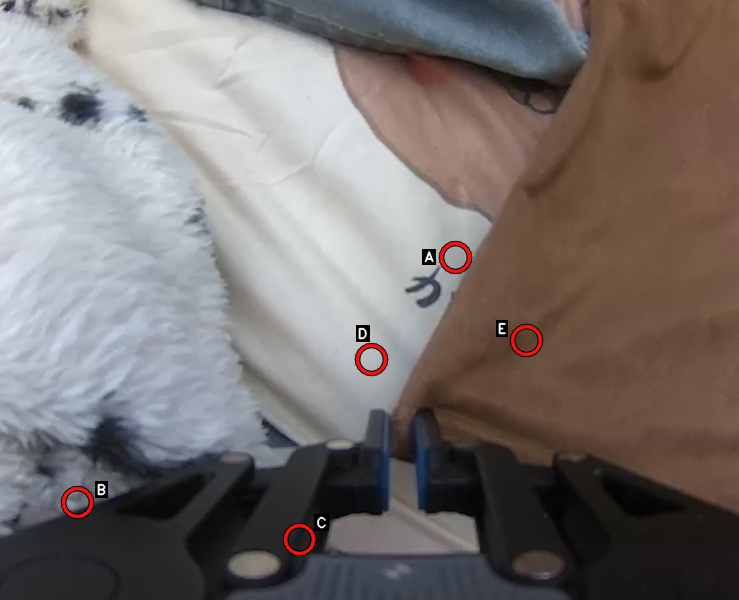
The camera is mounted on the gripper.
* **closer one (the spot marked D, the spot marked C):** spot marked C
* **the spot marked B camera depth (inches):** 3.5
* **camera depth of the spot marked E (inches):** 7.2
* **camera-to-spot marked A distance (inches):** 7.8
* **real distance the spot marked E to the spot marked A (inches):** 1.8
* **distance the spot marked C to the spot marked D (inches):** 4.9
